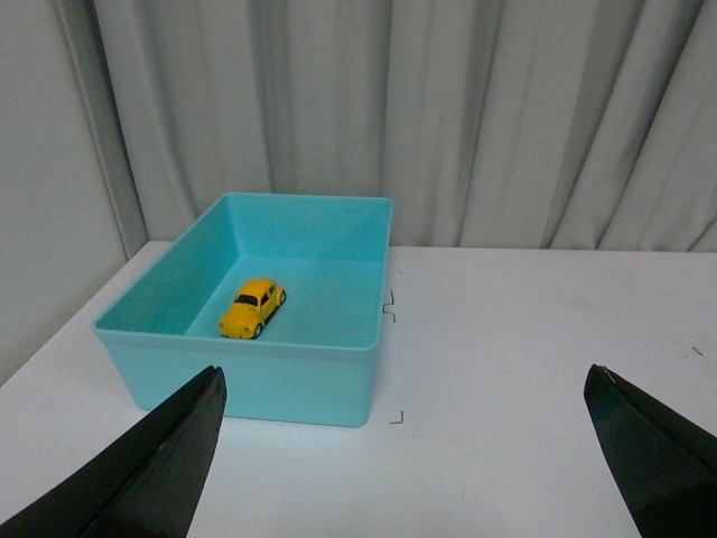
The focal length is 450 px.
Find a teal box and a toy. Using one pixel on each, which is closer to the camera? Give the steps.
Teal box: at (344, 254), depth ≈ 63.2 cm
Toy: at (260, 296), depth ≈ 49.1 cm
Compare the depths: 49.1 < 63.2
Closer: toy
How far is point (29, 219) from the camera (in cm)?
48.2
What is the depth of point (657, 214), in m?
0.605
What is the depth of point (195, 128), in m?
0.561
